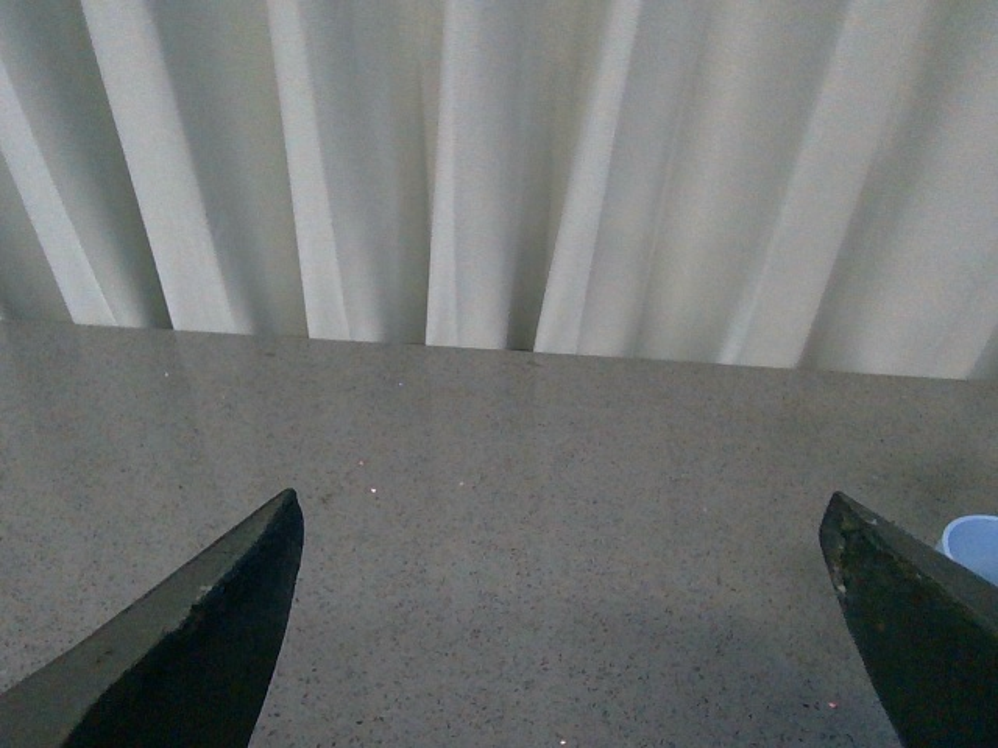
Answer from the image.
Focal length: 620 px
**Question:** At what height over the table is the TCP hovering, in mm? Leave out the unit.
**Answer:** 263

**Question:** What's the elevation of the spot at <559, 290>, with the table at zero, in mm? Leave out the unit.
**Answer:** 80

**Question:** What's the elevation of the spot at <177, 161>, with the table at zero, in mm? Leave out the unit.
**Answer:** 194

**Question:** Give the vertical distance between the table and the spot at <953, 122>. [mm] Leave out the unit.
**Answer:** 255

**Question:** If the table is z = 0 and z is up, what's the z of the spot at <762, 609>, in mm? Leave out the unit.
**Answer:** 0

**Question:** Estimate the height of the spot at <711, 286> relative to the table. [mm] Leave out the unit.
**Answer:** 86

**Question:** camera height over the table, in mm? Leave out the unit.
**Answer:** 335

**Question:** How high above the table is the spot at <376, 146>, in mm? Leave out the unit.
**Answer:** 208

